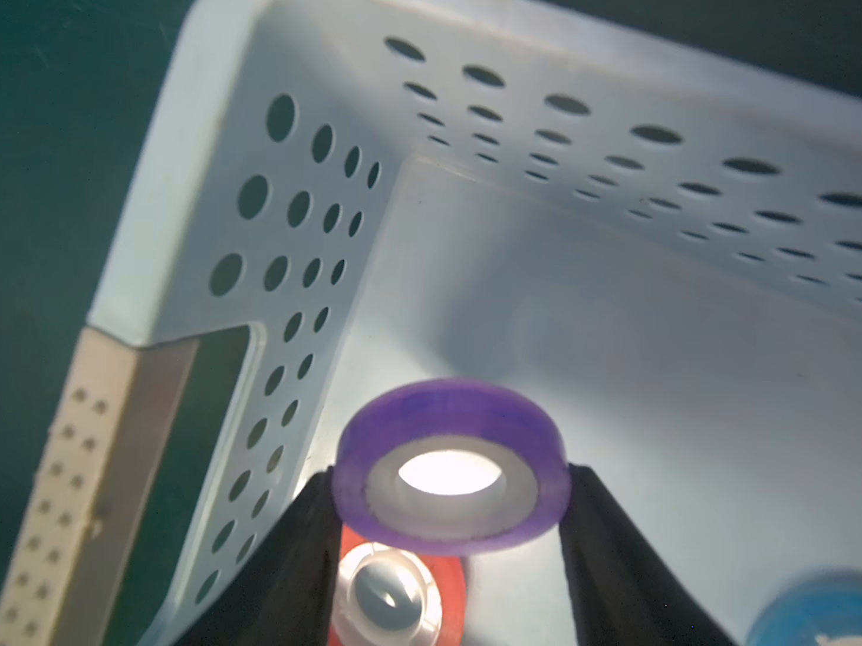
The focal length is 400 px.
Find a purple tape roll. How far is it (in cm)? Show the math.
Location: (450, 414)
Edges: (335, 467), (567, 467)
Apparent span = 567 - 335 = 232 px
Physical span ≈ 4.8 cm
Depth = focal length × physical span / apparent span = 400 × 4.8 / 232 = 8.3 cm
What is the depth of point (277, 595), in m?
0.06
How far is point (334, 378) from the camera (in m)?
0.14
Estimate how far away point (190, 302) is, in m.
0.07
